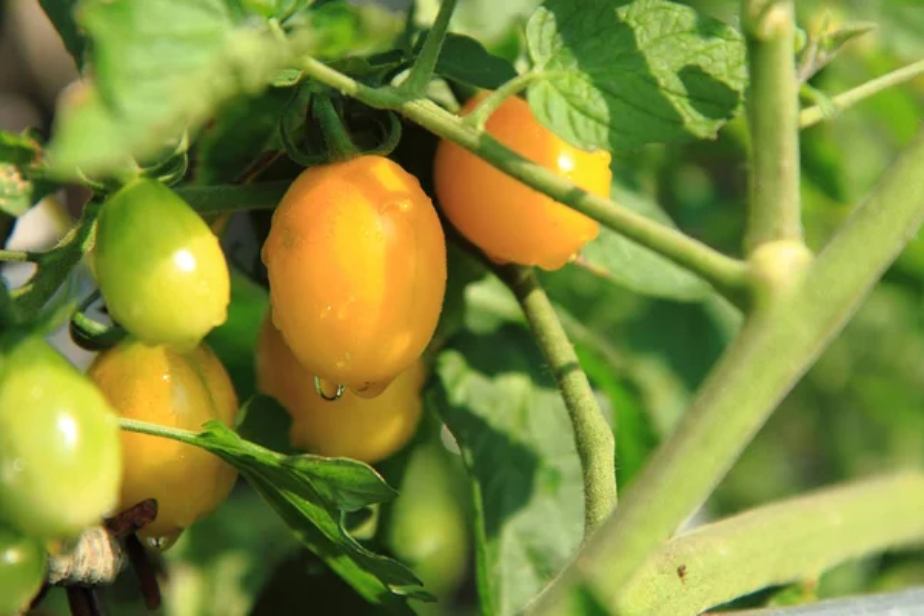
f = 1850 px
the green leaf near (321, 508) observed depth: 39 cm
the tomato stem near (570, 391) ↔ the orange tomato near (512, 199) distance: 4 cm
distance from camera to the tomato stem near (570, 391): 40 cm
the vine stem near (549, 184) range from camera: 36 cm
